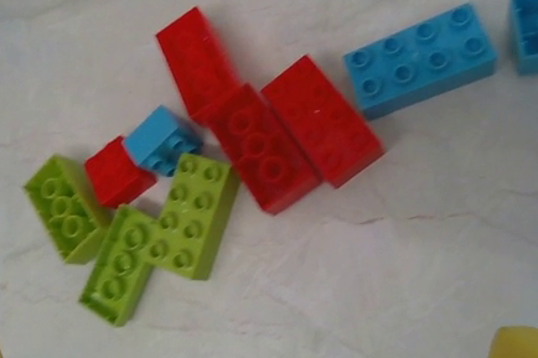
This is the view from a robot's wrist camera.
If this photo were turned upside down, would the blue brick at (444, 52) show up to the left or right of the small lime green brick at (119, 278)? left
After the wrist spins the camera half a turn around its viewing axis, where would the blue brick at (444, 52) be relative to the lime green lego at (74, 219): right or left? left
To centre the small lime green brick at (119, 278) in the next shot, should the wrist yaw right or left? left
